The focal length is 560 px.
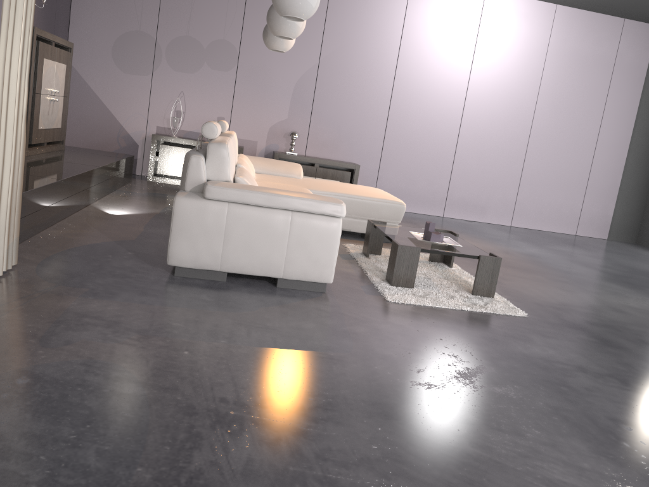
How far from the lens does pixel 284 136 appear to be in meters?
7.20

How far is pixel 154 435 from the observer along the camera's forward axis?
1.57 metres

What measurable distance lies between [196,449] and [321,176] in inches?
217

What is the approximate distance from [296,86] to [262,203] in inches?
171

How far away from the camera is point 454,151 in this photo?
24.7 ft

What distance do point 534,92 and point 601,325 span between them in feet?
15.9

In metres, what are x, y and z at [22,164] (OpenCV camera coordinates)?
(-1.47, -0.25, 2.73)

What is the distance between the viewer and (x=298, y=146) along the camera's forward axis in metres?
7.24

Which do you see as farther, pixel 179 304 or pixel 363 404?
pixel 179 304

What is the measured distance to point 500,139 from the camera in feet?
24.9

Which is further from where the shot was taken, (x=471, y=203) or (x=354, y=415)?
(x=471, y=203)

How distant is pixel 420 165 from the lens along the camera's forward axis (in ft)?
24.6

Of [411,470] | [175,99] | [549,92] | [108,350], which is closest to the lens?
[411,470]

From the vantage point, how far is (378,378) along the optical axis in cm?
218

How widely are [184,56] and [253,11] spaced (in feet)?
3.30

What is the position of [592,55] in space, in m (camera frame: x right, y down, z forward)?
(3.61, -2.16, 7.57)

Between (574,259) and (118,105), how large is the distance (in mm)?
5521

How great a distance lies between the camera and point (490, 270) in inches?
143

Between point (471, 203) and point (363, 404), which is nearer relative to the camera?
point (363, 404)

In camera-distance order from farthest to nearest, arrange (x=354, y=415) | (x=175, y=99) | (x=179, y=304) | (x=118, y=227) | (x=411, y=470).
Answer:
(x=175, y=99) → (x=118, y=227) → (x=179, y=304) → (x=354, y=415) → (x=411, y=470)

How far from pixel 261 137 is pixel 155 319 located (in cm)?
495

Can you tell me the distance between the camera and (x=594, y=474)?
1.74m

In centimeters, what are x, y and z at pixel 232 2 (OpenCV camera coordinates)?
(-112, -259, 683)
